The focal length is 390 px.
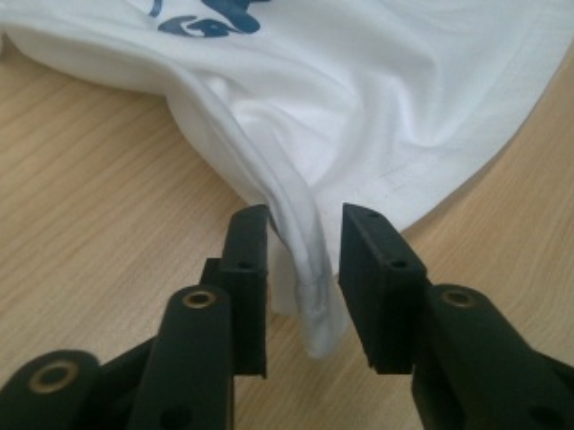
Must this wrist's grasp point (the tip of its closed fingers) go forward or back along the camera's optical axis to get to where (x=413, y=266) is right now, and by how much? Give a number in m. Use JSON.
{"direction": "back", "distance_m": 0.038}

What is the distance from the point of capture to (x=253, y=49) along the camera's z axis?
6.99 inches

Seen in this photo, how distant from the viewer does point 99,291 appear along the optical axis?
12.8 cm

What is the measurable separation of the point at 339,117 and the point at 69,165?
113mm

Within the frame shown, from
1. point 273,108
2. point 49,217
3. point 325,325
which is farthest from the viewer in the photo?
point 273,108

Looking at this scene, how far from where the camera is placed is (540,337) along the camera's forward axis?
0.141m

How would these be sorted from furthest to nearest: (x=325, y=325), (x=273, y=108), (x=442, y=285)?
(x=273, y=108), (x=325, y=325), (x=442, y=285)

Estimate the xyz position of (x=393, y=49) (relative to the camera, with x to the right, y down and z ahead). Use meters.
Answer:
(0.050, -0.078, 0.186)

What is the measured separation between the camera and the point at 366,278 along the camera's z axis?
84 millimetres

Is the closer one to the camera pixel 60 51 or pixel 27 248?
pixel 27 248

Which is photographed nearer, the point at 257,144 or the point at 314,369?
the point at 314,369

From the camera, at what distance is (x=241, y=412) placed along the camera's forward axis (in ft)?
0.388

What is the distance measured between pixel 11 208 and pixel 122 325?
0.062 m

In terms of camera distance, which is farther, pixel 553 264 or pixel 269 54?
pixel 269 54

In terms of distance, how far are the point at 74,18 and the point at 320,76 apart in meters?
0.114

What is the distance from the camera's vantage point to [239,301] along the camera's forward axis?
0.074 m

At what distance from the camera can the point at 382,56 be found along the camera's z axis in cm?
18.6

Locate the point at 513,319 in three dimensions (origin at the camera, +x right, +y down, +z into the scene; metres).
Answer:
(0.080, 0.037, 0.142)

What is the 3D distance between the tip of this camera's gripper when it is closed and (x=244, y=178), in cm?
2.9

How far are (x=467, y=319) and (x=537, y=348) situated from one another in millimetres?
97

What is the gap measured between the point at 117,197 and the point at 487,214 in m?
0.145

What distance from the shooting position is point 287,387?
0.123 meters

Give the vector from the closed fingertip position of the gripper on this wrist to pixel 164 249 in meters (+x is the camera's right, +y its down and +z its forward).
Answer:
(-0.047, 0.005, 0.023)

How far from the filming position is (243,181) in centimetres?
13.0

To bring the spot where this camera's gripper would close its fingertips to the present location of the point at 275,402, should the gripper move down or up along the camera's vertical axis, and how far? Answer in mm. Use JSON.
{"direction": "down", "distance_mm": 51}

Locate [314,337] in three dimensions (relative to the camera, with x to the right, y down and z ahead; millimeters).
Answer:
(8, 38, 120)

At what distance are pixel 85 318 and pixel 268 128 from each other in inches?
3.88
